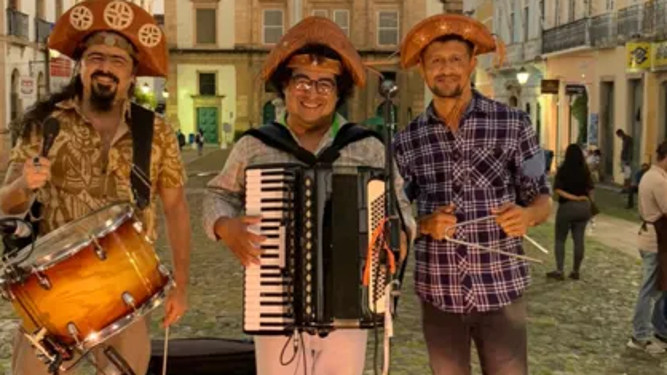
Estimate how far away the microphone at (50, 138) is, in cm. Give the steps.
Edges: (50, 116), (47, 156)
Real size across the line of sight ≈ 14.8 cm
Apparent size = √((50 - 47)² + (156 - 116)²) = 40 px
Focal length ≈ 810 px
Distance = focal length · real size / apparent size = 810 · 14.8 / 40 = 299.7 cm
